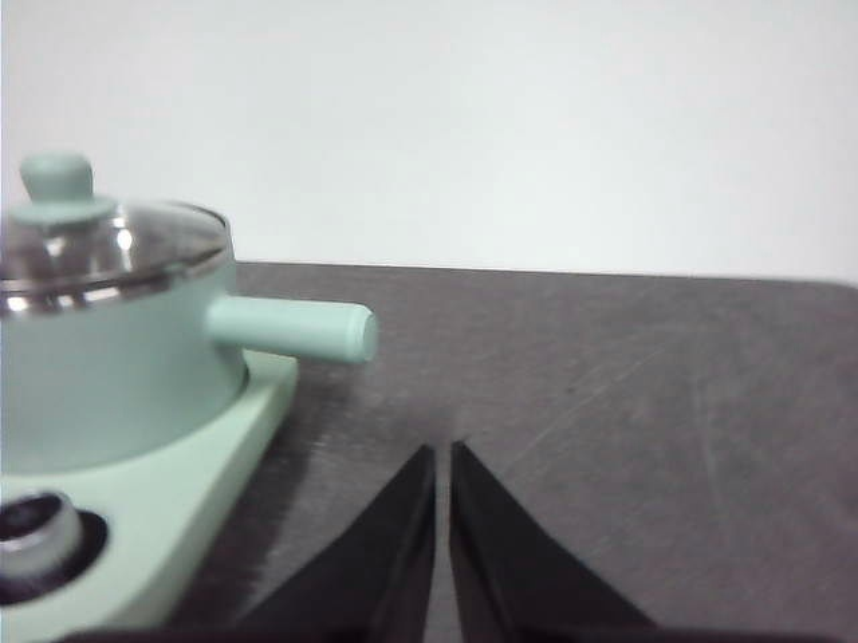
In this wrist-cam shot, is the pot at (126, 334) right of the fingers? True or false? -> false
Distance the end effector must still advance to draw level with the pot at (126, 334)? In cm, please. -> 15.2 cm
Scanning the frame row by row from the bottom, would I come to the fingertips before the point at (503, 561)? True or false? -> false
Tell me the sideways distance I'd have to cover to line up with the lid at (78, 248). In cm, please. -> 17.1 cm to the left
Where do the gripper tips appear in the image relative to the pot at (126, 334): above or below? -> below
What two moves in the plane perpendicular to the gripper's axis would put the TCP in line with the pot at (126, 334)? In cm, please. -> 14.3 cm to the left / 3.4 cm down
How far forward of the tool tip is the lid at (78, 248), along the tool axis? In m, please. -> 0.175 m
